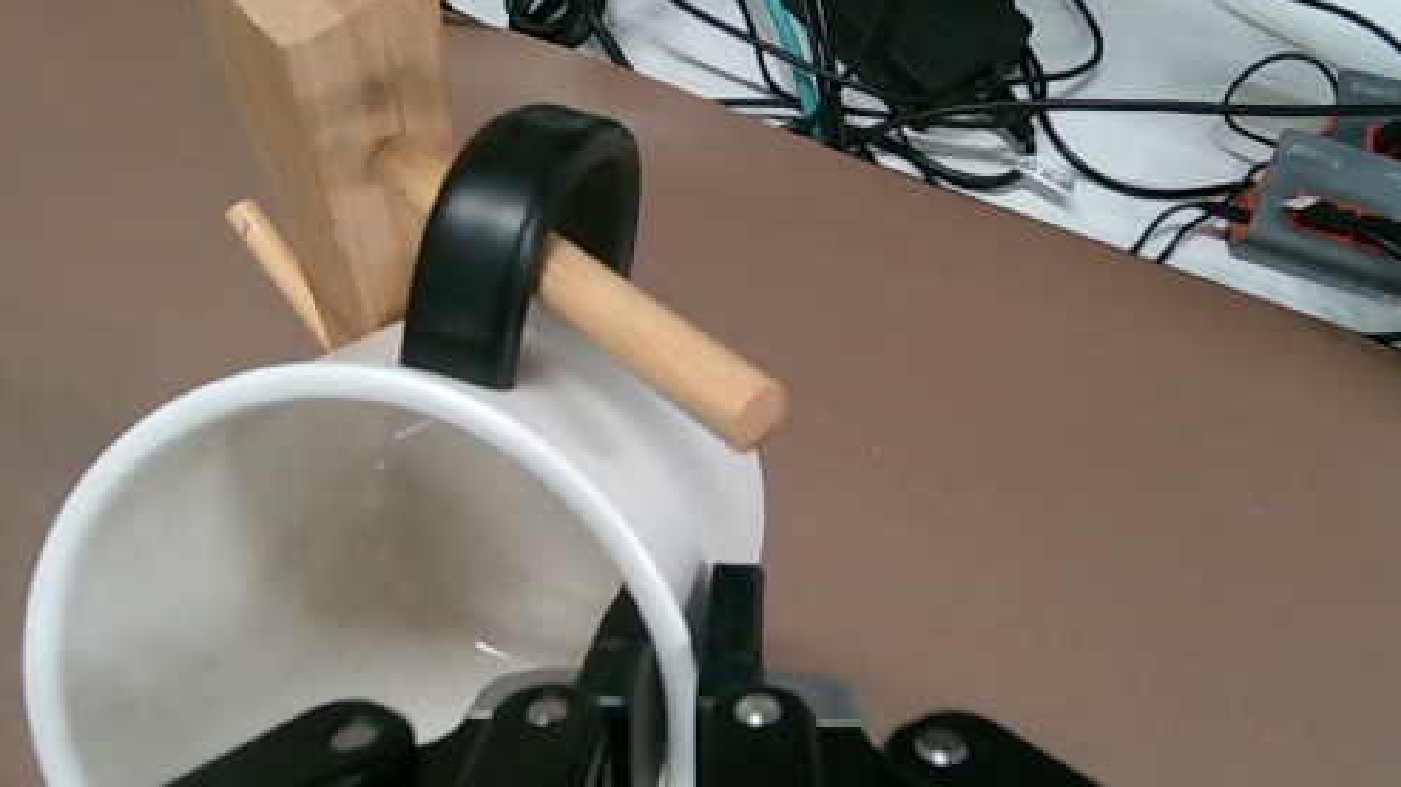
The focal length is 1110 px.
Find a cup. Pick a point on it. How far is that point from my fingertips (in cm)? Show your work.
Where the fingertips would meet: at (687, 669), depth ≈ 16.4 cm
Cup: at (353, 524), depth ≈ 20.7 cm
Forward = object depth - fingertip depth = 20.7 - 16.4 = 4.3 cm
Right of the fingertips ≈ -6.5 cm
Down from the fingertips ≈ -1.1 cm
Total distance = √(forward² + right² + down²) = √(4.3² + (-6.5)² + (-1.1)²) = 7.9 cm
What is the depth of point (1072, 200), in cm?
58.2
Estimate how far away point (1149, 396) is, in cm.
51.9
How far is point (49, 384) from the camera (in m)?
0.452
